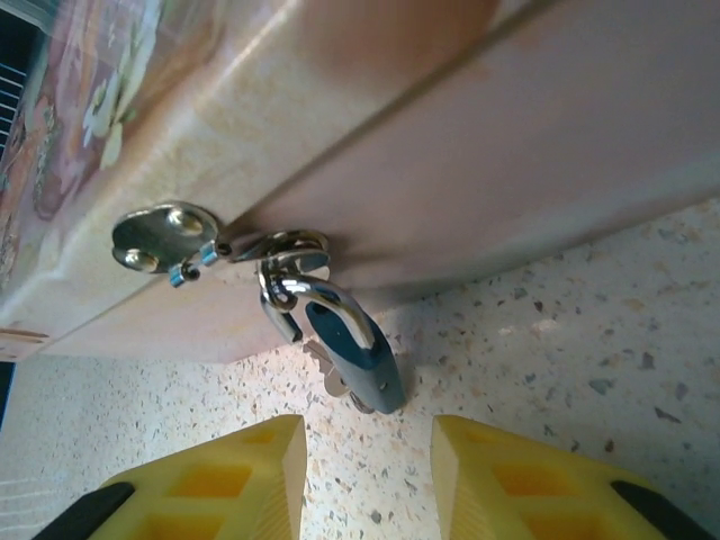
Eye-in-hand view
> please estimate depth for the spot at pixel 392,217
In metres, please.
0.076 m.
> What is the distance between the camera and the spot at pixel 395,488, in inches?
4.7 in.
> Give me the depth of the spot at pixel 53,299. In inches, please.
3.5 in.
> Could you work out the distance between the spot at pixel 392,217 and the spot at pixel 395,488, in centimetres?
8.0 cm.
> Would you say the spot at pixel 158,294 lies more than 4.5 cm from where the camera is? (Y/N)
Y.
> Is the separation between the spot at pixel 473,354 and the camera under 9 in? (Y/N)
Y.
